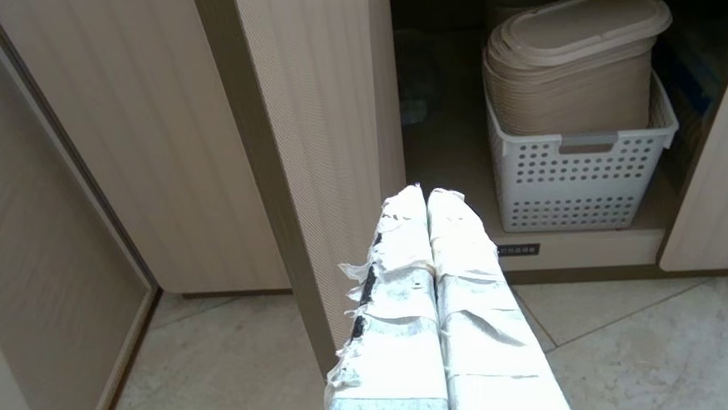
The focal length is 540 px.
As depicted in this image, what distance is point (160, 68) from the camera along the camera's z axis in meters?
0.667

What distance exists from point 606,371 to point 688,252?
0.226m

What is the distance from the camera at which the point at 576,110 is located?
76.0 centimetres

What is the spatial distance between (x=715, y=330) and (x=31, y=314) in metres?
0.972

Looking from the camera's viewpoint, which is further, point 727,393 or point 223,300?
point 223,300

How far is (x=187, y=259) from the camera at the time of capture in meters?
0.904

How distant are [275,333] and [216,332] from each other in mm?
104

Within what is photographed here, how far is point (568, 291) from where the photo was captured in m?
0.886

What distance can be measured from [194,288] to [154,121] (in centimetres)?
34.7

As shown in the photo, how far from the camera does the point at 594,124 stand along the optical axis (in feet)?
2.565

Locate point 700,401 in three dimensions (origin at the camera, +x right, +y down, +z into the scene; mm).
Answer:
(474, 275, 721)

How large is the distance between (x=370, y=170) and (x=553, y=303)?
21.51 inches

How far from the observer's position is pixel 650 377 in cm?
75.8

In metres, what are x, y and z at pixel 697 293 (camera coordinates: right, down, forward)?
(0.542, 0.143, 0.847)

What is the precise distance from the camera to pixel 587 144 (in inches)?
30.04

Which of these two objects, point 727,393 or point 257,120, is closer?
point 257,120

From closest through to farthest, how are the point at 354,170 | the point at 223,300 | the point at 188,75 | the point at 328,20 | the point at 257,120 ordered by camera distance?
the point at 257,120 < the point at 328,20 < the point at 354,170 < the point at 188,75 < the point at 223,300

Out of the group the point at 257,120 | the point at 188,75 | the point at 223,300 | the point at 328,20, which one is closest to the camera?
the point at 257,120

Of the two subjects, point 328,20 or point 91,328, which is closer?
point 328,20

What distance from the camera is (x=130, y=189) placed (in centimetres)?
80.3

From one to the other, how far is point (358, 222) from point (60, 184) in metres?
0.551

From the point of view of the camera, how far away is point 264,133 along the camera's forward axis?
224mm

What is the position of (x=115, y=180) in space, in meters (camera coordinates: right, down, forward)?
(-0.358, -0.034, 0.794)
